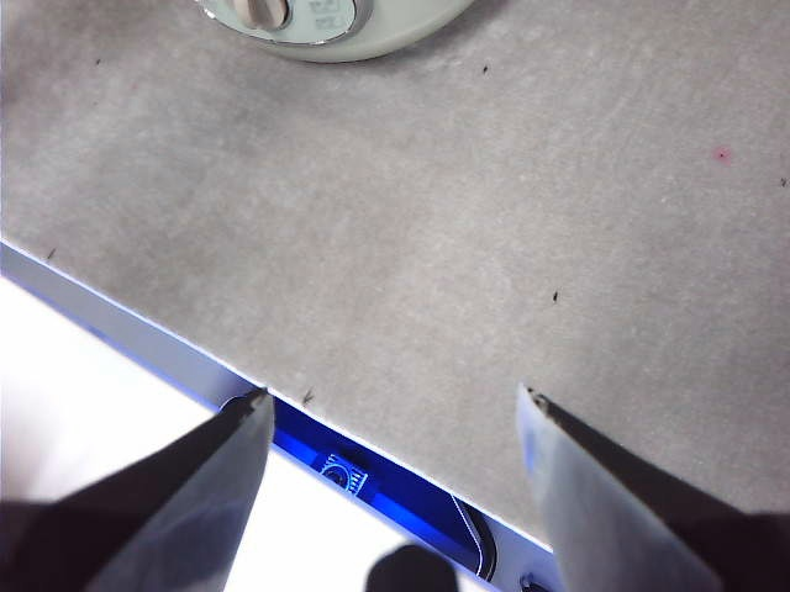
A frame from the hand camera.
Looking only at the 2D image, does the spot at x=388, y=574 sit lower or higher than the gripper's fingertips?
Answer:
In the 2D image, the spot at x=388, y=574 appears lower than the gripper's fingertips.
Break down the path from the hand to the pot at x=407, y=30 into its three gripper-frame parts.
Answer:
0.3cm to the right, 10.1cm up and 27.5cm forward in the gripper frame.
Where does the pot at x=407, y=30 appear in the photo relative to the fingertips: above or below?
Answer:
The pot at x=407, y=30 appears above the fingertips in the photo.
